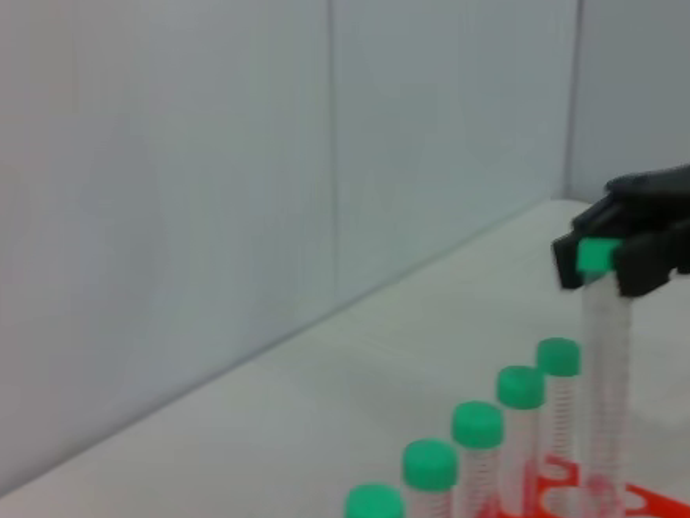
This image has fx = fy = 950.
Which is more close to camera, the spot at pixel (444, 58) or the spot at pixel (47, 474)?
The spot at pixel (47, 474)
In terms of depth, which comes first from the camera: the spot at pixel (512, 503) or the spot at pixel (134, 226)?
The spot at pixel (512, 503)
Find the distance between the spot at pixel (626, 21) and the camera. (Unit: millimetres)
Roughly 913 mm
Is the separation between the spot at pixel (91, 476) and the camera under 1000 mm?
Yes
